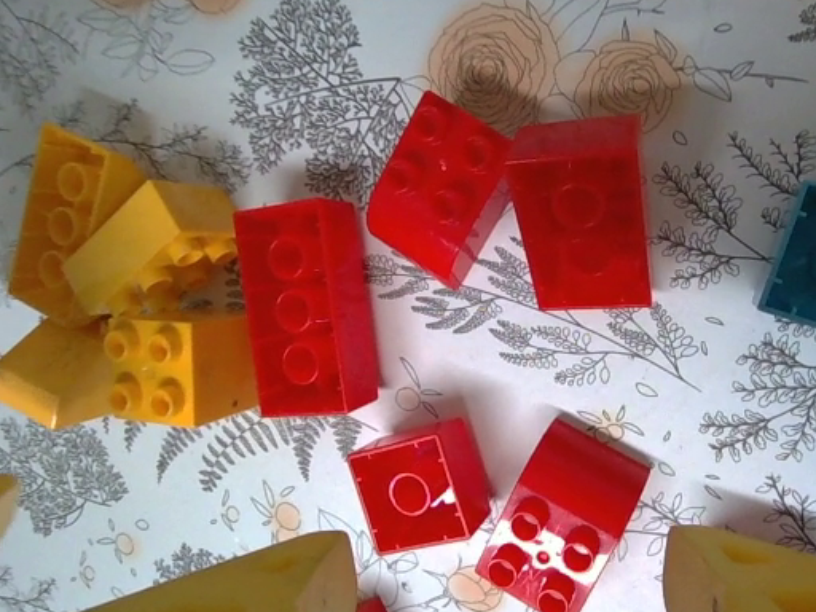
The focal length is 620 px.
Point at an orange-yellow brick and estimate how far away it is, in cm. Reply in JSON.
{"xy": [158, 247], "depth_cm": 18.8}
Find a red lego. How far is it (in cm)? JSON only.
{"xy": [569, 507], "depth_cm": 16.9}
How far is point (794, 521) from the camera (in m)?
0.170
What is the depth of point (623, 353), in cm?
18.0
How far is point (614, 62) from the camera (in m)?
0.173
